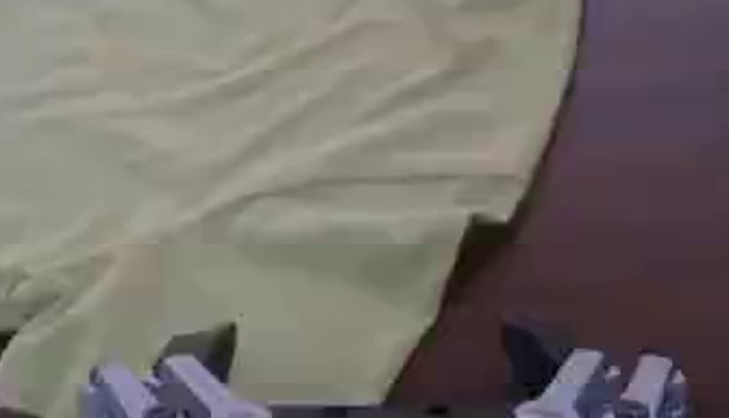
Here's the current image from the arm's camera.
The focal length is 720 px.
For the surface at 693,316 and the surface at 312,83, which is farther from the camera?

The surface at 312,83

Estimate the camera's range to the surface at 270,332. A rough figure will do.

271 mm

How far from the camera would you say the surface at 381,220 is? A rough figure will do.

276 mm

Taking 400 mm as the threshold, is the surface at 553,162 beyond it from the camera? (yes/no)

No

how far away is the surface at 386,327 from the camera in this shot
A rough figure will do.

258 mm

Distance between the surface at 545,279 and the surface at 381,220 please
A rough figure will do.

64 mm

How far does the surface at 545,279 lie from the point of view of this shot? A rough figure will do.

251 mm

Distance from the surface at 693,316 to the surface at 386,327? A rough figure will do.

100 mm

